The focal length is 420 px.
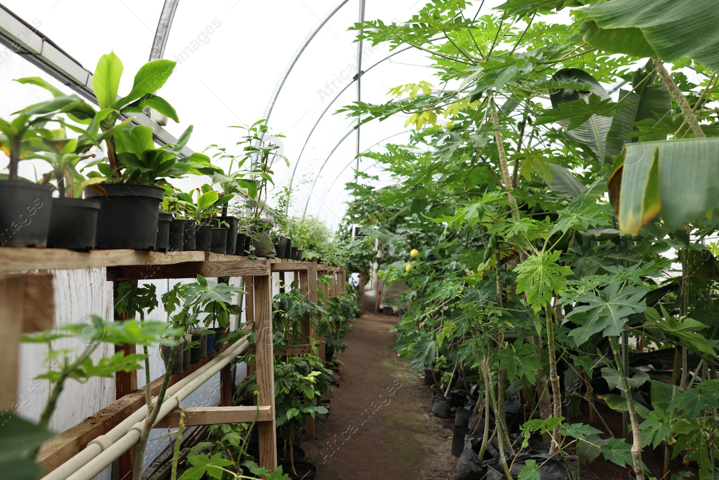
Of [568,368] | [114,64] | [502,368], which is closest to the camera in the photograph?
[114,64]

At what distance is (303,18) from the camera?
436 cm

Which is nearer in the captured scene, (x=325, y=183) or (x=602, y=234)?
(x=602, y=234)

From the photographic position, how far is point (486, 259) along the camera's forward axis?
7.25ft

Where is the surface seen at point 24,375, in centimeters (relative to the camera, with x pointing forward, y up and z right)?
(131, -42, -104)

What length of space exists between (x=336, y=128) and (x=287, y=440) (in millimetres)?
6108

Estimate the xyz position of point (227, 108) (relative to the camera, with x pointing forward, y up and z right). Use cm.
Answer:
(359, 112, -113)

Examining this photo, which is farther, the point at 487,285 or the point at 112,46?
the point at 487,285

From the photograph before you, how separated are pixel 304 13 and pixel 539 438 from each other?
4426 mm

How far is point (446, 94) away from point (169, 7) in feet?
5.71

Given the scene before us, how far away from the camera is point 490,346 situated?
2533mm

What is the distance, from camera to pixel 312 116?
6.18 meters

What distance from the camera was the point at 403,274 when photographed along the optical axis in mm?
5453

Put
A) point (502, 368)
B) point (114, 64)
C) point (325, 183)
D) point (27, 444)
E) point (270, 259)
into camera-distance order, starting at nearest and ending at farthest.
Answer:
point (27, 444) < point (114, 64) < point (502, 368) < point (270, 259) < point (325, 183)

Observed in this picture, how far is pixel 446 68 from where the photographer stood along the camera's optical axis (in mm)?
2389

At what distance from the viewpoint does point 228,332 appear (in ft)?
10.2

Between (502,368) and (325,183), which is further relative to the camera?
(325,183)

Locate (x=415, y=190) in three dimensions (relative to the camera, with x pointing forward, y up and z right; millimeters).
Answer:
(2805, 330, 376)

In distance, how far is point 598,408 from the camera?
365 cm

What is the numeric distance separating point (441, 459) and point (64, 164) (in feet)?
10.8

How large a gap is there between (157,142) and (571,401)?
3309 mm

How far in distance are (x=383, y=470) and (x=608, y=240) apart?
2.20 meters

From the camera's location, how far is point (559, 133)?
2.82 metres
